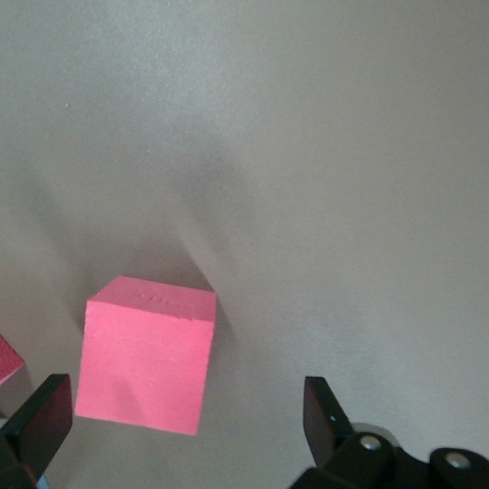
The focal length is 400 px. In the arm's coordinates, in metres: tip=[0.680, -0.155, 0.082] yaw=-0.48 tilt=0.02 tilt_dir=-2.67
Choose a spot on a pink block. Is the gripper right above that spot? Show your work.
Pink block: pixel (149, 330)
Spot straight below the gripper: (191, 373)
Gap right in the picture ≈ -0.019 m
Gap up in the picture ≈ 0.021 m
Picture right, in the arm's axes = (cos(yaw), sin(yaw)) = (cos(-0.48), sin(-0.48)) = (0.887, -0.462)
Picture up, in the arm's axes = (-sin(yaw), cos(yaw)) = (0.462, 0.887)
Move = gap right · picture right + gap up · picture up = -0.019 · (0.887, -0.462) + 0.021 · (0.462, 0.887) = (-0.007, 0.027) m
Goal = tip + move = (0.680, -0.155) + (-0.007, 0.027) = (0.673, -0.128) m
Distance to move = √((-0.007)² + 0.027²) = 0.028 m
Lined up (within 0.02 m)? 0.028 ≥ 0.02, so no
